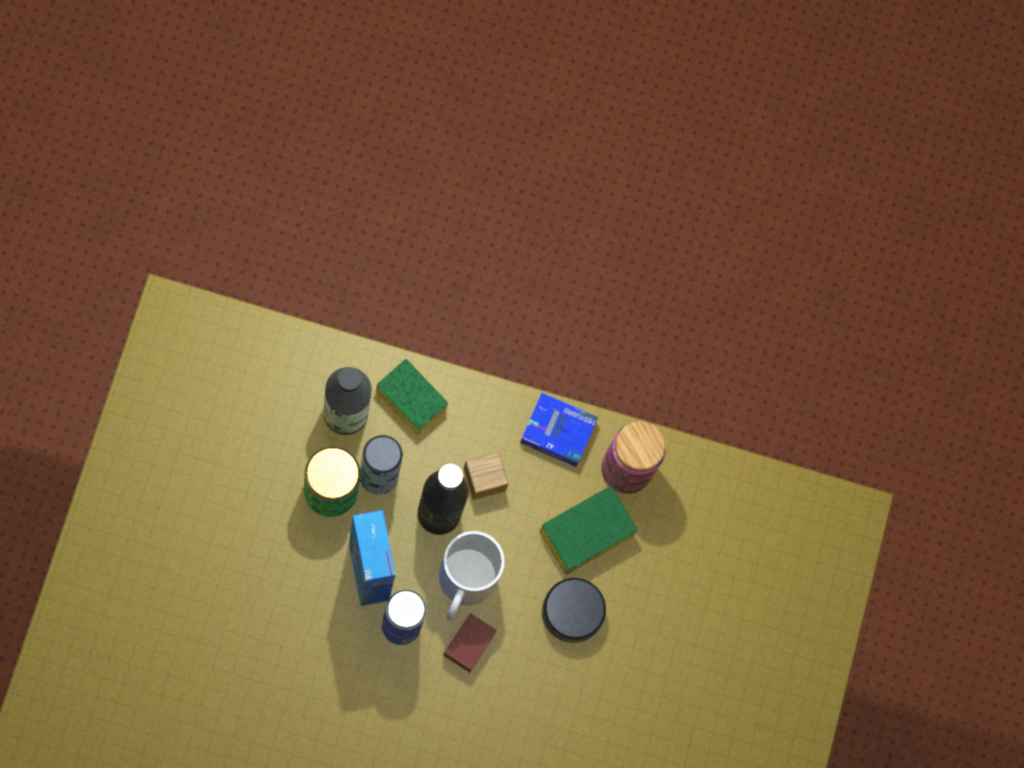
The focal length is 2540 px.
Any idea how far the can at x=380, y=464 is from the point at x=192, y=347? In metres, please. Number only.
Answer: 0.35
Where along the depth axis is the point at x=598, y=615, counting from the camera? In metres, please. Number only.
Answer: 3.42
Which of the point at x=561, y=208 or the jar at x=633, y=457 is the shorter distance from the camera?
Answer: jar at x=633, y=457
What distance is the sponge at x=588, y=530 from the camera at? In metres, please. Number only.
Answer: 3.44
